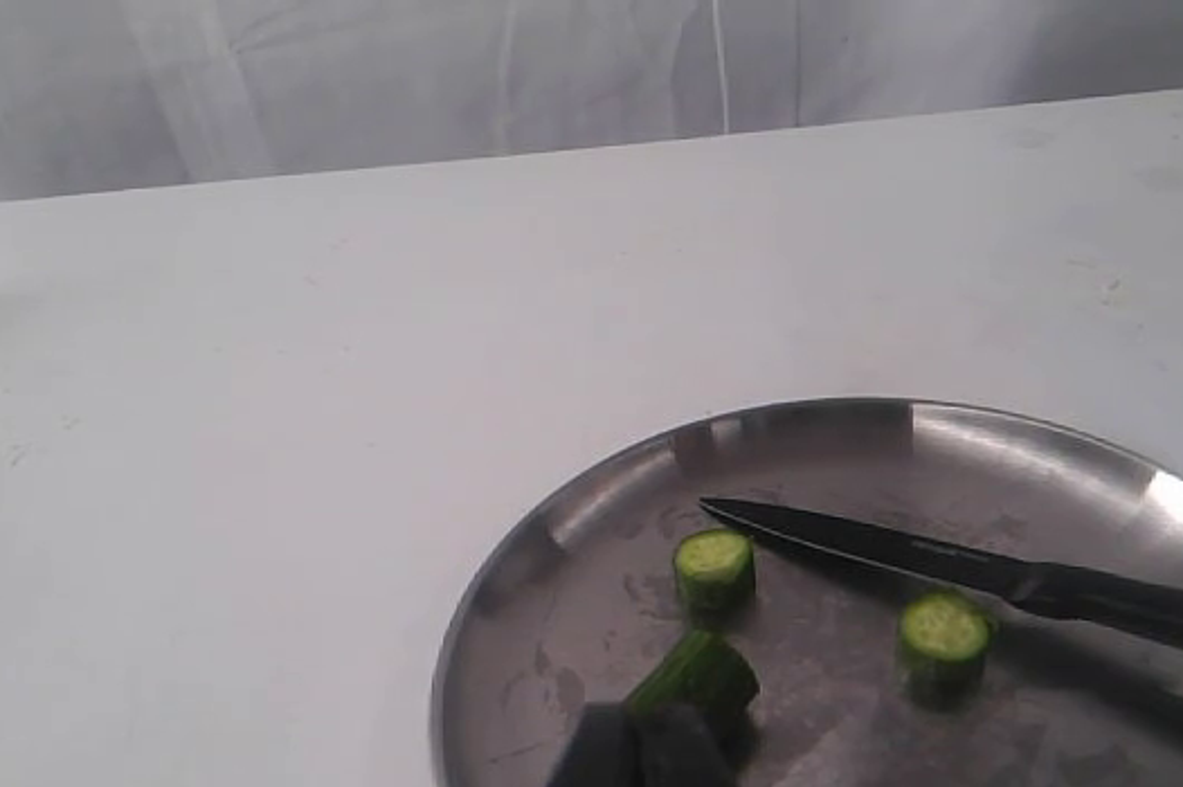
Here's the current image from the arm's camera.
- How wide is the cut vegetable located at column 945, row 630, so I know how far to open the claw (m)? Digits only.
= 0.024
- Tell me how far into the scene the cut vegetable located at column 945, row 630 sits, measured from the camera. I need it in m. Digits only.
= 0.322
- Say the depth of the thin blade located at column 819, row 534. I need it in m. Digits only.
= 0.375
